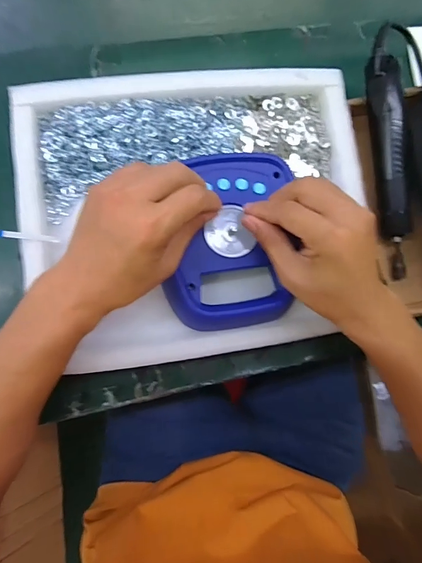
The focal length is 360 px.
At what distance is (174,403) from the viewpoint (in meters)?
0.512

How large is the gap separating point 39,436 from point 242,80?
2.695 feet

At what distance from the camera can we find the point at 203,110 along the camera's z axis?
390mm

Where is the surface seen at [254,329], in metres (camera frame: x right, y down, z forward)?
(0.046, 0.049, 0.371)

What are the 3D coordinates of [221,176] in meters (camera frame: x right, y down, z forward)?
(0.010, -0.106, 0.358)

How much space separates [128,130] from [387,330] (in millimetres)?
325

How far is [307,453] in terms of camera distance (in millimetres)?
534

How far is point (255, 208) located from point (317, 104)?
18.7 centimetres

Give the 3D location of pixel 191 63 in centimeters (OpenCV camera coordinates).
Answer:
(-2.3, -25.6, 41.8)

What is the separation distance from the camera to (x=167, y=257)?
296mm

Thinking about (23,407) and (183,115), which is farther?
(183,115)

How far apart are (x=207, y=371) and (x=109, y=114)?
294 mm

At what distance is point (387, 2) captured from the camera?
0.467 metres

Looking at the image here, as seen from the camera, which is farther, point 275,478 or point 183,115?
point 275,478

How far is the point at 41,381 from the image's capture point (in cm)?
30.1

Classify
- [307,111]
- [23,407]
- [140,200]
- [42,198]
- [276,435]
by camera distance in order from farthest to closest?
[276,435]
[307,111]
[42,198]
[23,407]
[140,200]

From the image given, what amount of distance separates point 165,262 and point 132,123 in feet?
0.575

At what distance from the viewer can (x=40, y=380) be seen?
29.8 cm

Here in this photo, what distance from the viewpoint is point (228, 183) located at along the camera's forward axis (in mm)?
358

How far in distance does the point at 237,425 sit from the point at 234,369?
0.179m

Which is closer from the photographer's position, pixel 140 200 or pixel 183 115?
pixel 140 200

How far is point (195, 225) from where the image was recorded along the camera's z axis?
31.2 cm

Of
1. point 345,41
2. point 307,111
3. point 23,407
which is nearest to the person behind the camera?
point 23,407
